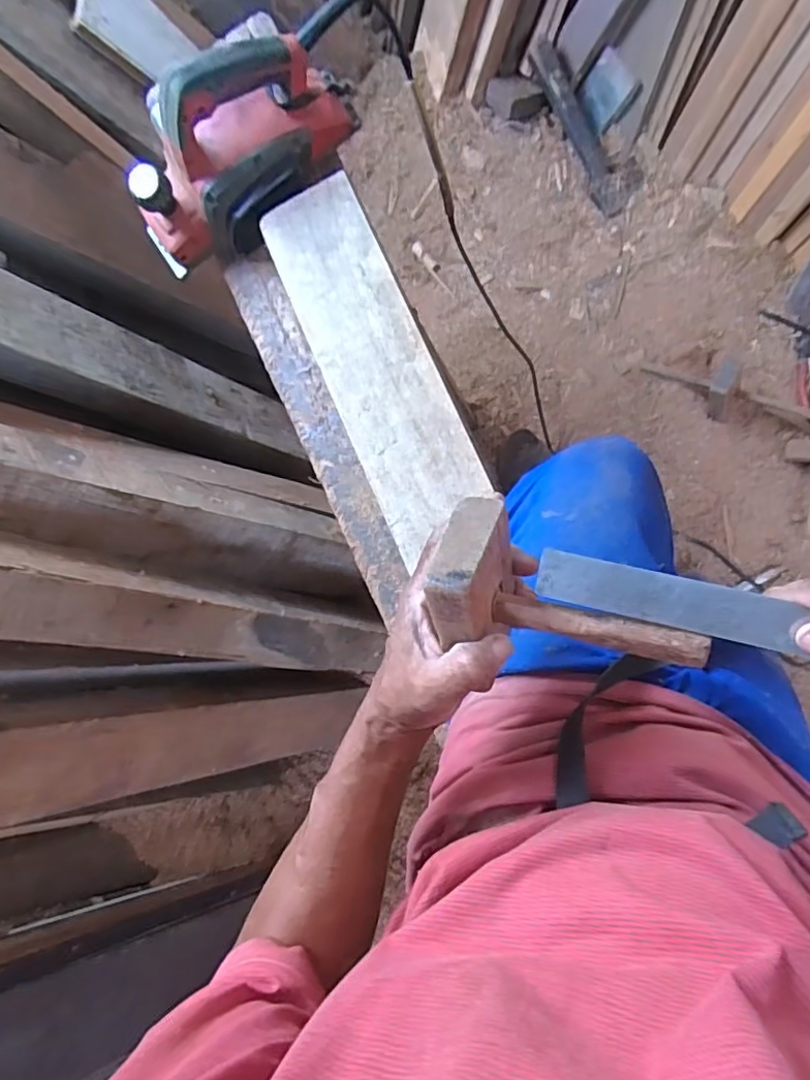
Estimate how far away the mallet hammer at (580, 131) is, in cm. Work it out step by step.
Edge pixels: (530, 53), (629, 200)
Real size parallel to the image plane ≈ 35.8 cm
Size in the image = sqrt((629 - 530)^2 + (200 - 53)^2) = 177 px
Focal length ≈ 600 px
Distance = focal length * real size / size in the image = 600 * 35.8 / 177 = 121.4 cm
